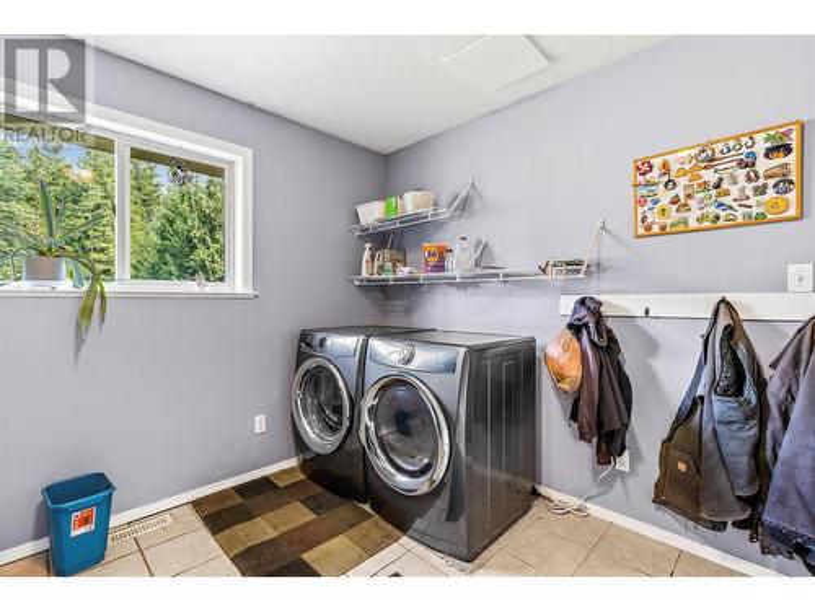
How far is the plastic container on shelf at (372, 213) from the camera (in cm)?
271.7
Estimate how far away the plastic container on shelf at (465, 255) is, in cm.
236.3
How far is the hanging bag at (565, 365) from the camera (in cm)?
178.6
